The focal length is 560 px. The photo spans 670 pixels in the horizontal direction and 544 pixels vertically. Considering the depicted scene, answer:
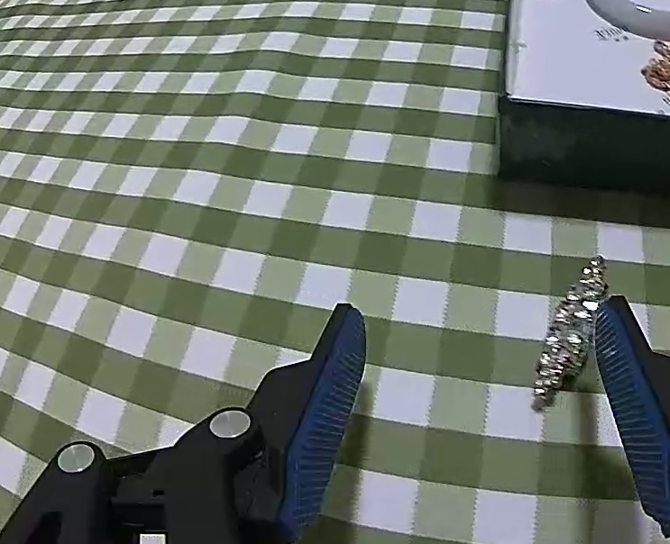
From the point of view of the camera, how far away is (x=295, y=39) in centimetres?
23.8

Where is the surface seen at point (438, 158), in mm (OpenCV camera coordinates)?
(35, -39, 185)

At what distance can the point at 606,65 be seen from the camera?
0.195m

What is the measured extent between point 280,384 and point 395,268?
0.272ft

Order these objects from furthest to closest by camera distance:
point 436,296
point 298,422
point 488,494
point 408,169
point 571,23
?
point 571,23
point 408,169
point 436,296
point 488,494
point 298,422

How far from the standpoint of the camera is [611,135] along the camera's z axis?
142mm

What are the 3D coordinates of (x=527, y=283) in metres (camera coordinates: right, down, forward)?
(0.055, 0.004, 0.154)

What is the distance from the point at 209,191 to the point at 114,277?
0.047 meters

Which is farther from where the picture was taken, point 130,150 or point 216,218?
point 130,150

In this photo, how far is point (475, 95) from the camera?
0.200 m

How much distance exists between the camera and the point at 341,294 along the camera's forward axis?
164 mm

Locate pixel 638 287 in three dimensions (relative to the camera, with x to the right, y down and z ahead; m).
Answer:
(0.088, 0.007, 0.145)

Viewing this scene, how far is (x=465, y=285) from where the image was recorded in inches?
6.19

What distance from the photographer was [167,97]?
9.13 inches

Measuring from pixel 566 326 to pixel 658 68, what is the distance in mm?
125

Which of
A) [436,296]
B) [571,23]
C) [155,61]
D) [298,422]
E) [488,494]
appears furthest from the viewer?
[155,61]

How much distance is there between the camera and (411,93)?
206 millimetres

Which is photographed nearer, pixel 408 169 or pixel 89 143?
pixel 408 169

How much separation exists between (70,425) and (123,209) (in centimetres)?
8.3

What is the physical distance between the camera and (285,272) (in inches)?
6.75

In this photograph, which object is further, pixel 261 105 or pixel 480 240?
pixel 261 105

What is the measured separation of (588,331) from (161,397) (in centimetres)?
12.2
